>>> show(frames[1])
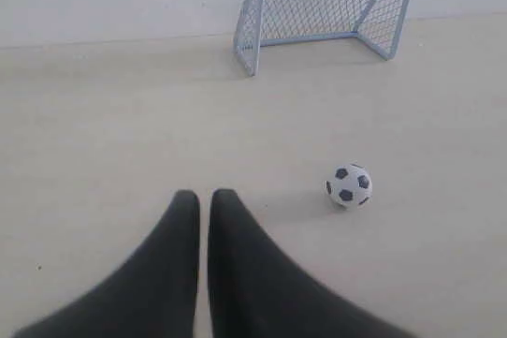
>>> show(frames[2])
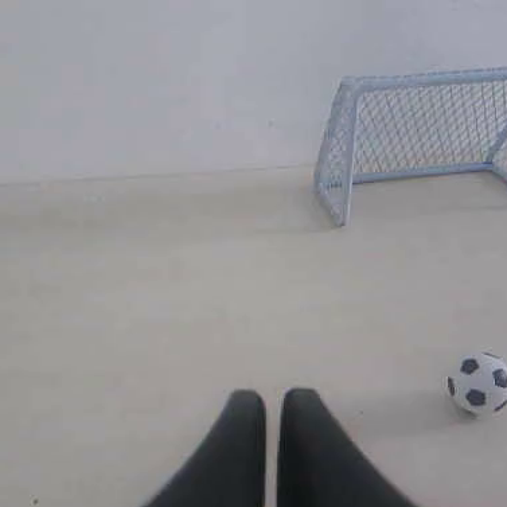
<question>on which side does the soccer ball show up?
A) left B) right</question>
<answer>B</answer>
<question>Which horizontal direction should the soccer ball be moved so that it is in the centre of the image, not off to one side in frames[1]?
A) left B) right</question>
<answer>A</answer>
